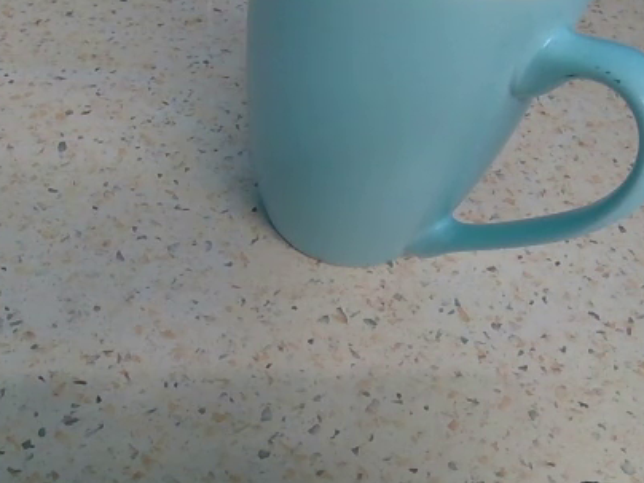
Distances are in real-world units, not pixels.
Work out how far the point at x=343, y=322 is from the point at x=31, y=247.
About 10.3 cm
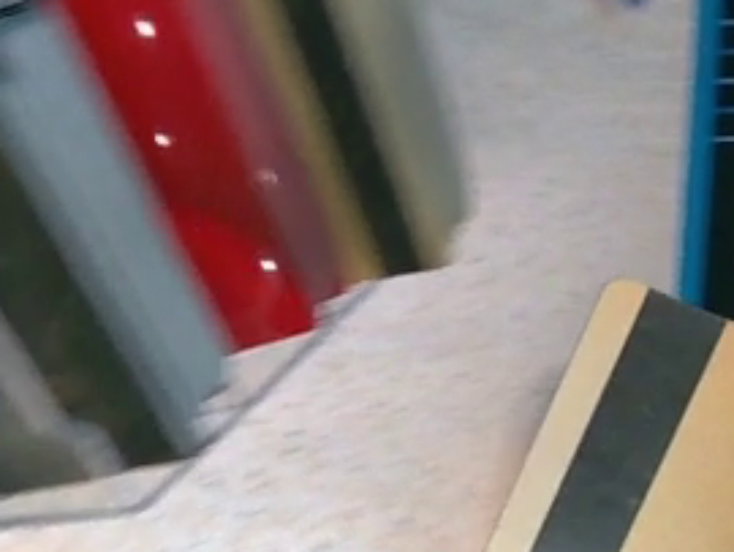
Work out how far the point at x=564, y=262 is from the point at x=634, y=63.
About 12.3 cm
